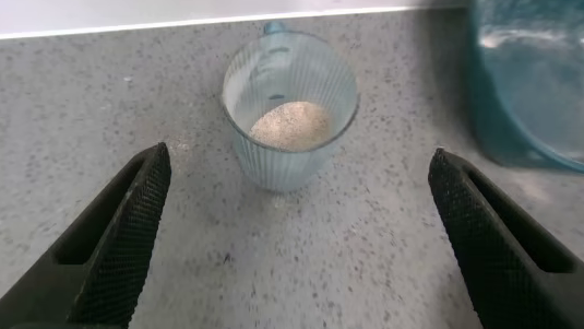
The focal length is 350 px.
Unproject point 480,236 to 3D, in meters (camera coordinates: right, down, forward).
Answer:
(0.050, 0.019, 0.095)

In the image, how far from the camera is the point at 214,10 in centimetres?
34.6

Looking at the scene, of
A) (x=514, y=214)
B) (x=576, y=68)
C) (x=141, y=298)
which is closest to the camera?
(x=514, y=214)

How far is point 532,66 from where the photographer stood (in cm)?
36.1

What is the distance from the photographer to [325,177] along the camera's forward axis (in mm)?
307

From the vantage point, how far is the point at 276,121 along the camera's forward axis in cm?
30.8

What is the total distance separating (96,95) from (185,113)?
85 millimetres

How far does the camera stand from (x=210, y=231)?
282mm

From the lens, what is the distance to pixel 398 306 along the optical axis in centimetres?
27.5

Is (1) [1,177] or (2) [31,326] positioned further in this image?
(1) [1,177]

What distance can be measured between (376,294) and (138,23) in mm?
334

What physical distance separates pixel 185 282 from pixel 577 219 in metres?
0.332

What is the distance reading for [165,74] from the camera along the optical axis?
331 mm

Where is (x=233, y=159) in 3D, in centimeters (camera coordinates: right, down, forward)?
(-5.2, -0.5, 30.6)

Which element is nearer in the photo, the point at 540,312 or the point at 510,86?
the point at 540,312

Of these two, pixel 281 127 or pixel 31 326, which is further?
pixel 281 127

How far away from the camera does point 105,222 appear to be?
83 mm

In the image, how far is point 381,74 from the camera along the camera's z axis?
1.148 feet

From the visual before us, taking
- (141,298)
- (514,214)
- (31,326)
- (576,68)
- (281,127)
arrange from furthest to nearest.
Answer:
(576,68) → (281,127) → (141,298) → (514,214) → (31,326)

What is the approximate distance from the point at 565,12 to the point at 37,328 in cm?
45.9

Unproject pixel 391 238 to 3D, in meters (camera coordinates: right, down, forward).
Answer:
(0.081, 0.061, 0.293)

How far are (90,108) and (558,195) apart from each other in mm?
423

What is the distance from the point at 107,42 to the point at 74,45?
3.2cm
